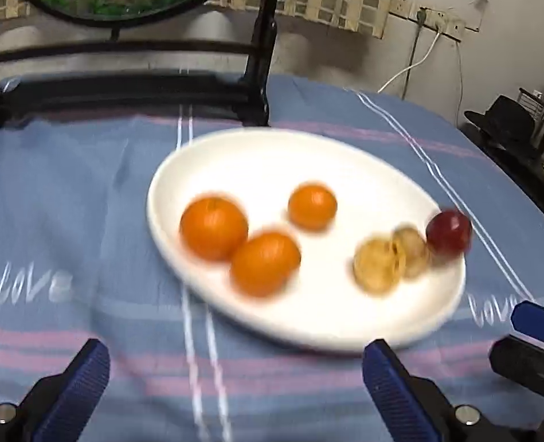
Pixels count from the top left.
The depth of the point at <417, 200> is 32 cm.
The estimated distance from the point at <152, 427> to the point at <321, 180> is 27 cm.
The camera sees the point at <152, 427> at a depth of 14 cm.
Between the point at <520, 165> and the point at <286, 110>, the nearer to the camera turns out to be the point at <286, 110>.
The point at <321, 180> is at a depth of 35 cm.
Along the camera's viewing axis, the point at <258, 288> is 20 cm out.
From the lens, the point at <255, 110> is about 40 cm away.
